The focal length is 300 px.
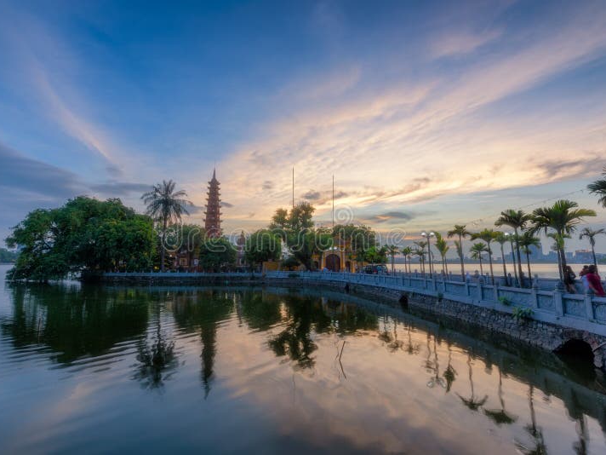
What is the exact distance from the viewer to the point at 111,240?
3866 cm

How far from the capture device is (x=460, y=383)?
7754 millimetres

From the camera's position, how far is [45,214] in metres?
40.3

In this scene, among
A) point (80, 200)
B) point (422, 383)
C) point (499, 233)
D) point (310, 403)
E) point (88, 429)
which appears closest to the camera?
point (88, 429)

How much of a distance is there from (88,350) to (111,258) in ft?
117

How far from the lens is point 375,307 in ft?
74.4

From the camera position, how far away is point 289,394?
686cm

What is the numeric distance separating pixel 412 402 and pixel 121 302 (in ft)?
74.6

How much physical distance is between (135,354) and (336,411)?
7.01 meters

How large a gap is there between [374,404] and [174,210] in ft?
151

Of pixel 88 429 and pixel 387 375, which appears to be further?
pixel 387 375

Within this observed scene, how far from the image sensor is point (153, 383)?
7.15 metres

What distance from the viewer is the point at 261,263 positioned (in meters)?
50.5

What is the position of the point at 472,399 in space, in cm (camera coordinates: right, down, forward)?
(371, 377, 679)

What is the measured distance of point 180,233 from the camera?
160 feet

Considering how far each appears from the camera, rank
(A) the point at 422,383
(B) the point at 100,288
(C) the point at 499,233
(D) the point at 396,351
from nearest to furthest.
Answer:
1. (A) the point at 422,383
2. (D) the point at 396,351
3. (C) the point at 499,233
4. (B) the point at 100,288

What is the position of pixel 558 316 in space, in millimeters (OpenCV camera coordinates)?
(7851, 2751, 9664)

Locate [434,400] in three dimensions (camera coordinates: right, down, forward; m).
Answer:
(2.82, 3.75, 6.64)

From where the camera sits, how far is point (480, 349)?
10867mm

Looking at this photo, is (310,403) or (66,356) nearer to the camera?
(310,403)

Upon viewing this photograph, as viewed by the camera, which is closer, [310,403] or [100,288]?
[310,403]

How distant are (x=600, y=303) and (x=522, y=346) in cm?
345

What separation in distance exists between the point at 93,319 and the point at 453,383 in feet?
53.7
